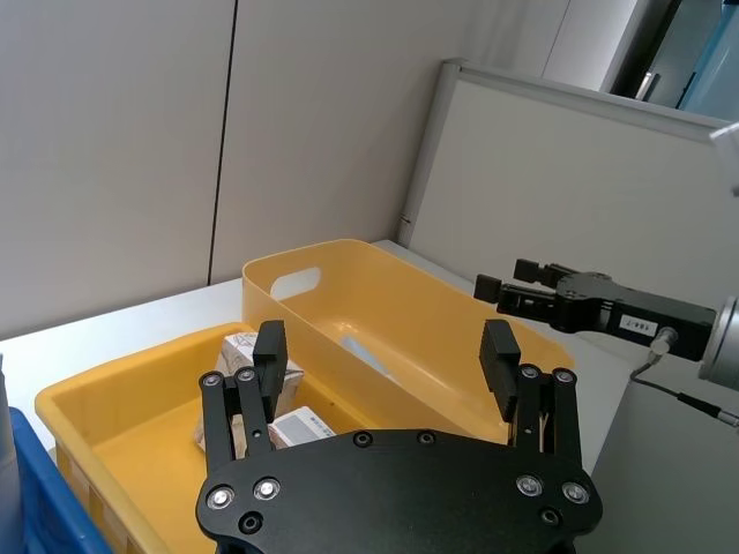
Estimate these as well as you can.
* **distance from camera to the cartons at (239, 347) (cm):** 34.4
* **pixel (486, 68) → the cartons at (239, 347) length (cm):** 54.3
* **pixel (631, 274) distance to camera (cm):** 61.6
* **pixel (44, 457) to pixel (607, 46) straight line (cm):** 133.1
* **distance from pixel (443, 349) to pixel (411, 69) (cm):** 40.3
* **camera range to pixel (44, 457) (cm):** 27.1
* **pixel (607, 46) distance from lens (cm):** 110.7
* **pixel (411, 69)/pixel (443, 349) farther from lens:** pixel (411, 69)
